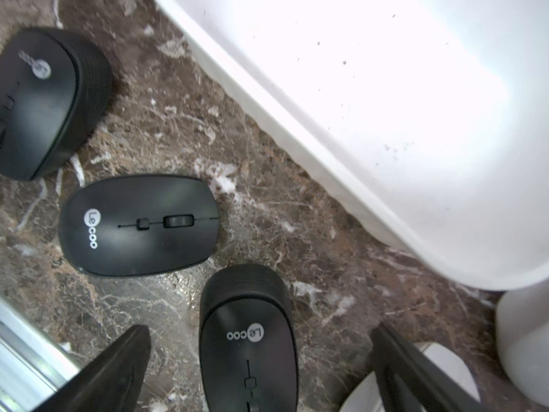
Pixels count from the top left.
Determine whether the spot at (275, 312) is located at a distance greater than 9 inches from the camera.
no

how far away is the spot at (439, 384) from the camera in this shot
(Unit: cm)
The depth is 6.6 centimetres.

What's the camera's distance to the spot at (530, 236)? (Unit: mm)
Somewhere near 125 millimetres.

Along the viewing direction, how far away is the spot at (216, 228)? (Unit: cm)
Looks like 14.4 centimetres.

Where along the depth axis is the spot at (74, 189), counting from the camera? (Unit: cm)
Estimated at 15.1 centimetres.

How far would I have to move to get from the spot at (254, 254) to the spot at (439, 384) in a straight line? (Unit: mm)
It comes to 114 millimetres.

